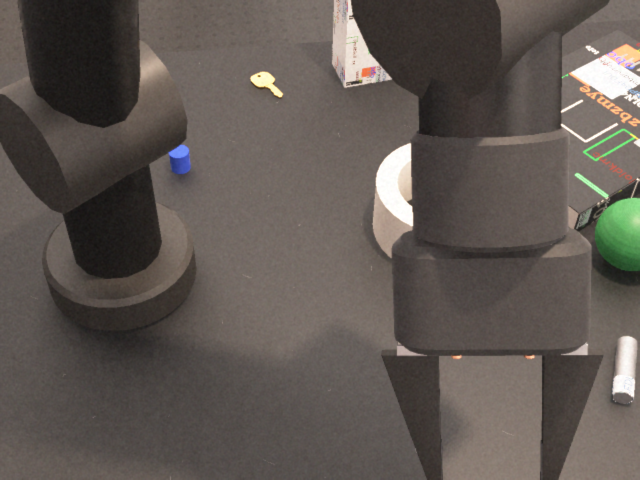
Operator: is the spot at pixel (8, 2) closer than 500 centimetres to the camera
(a) Yes
(b) No
Robot: (a) Yes
Operator: Order the battery at pixel (625, 370) and the key at pixel (265, 83) by distance to the camera: which is closest?
(a) the key
(b) the battery
Robot: (b) the battery
Operator: How far does the cap at pixel (180, 160) lie from the point of view of this shot?
(a) 42.7 centimetres
(b) 248.9 centimetres
(c) 138.3 centimetres
(d) 76.9 centimetres
Robot: (d) 76.9 centimetres
Operator: Taking depth into account, what's the distance between the key at pixel (265, 83) and the battery at pixel (625, 370)?
(a) 21.9 centimetres
(b) 43.0 centimetres
Robot: (b) 43.0 centimetres
Operator: camera distance: the spot at pixel (32, 173) less than the spot at pixel (409, 217)?
(a) Yes
(b) No
Robot: (a) Yes
